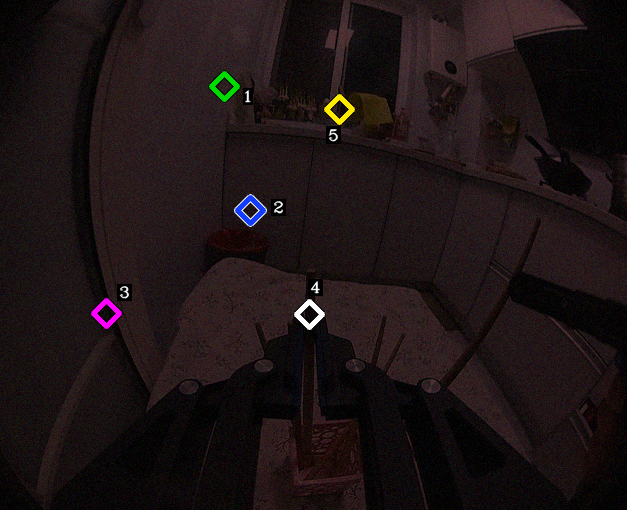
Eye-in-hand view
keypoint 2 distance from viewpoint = 110.3 cm
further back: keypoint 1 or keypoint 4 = Keypoint 1
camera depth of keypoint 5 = 148.0 cm
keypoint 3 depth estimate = 21.8 cm
